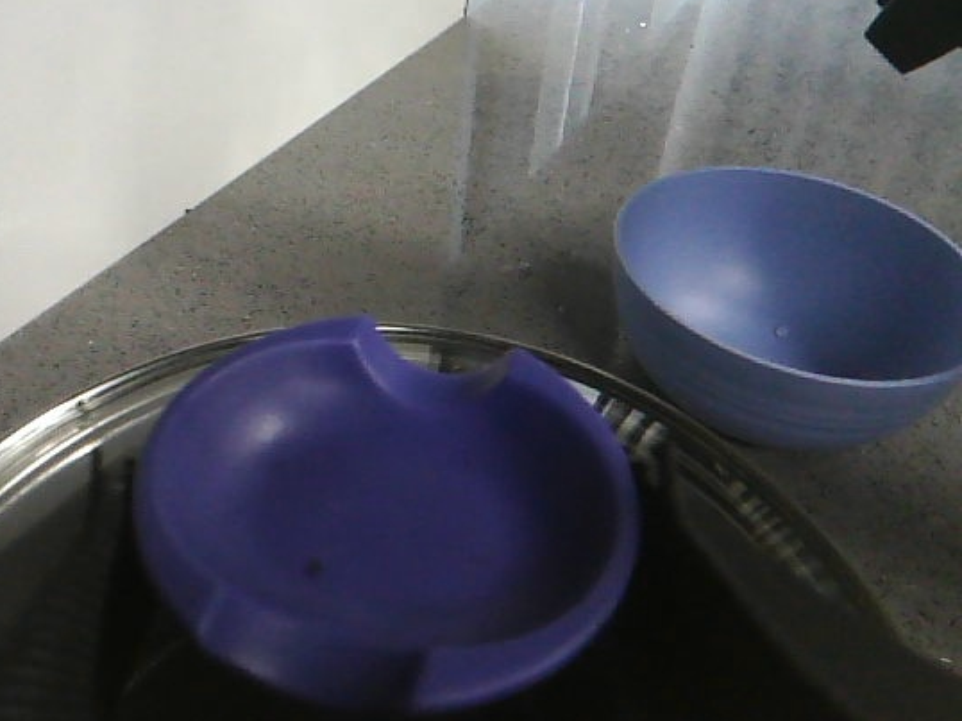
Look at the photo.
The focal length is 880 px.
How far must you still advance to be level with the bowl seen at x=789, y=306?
28.7 cm
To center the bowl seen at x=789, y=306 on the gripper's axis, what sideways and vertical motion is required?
19.3 cm right, 9.5 cm down
